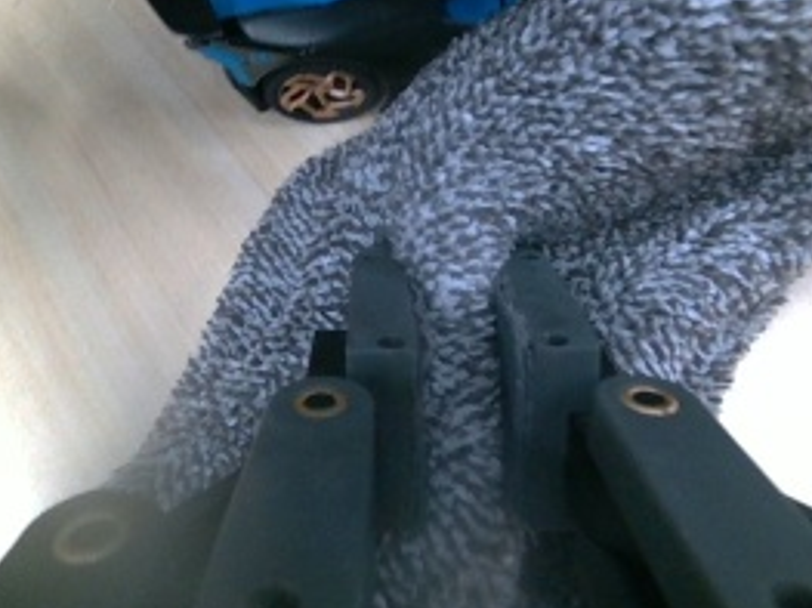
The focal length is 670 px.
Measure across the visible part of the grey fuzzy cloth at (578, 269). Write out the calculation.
Physical span ≈ 5.9 cm
Edges: (385, 114), (725, 387)
Apparent span = √((725 - 385)² + (387 - 114)²) = 436 px
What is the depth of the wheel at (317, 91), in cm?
12.7
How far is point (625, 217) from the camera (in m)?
0.091
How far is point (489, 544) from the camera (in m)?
0.080
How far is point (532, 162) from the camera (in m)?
0.085
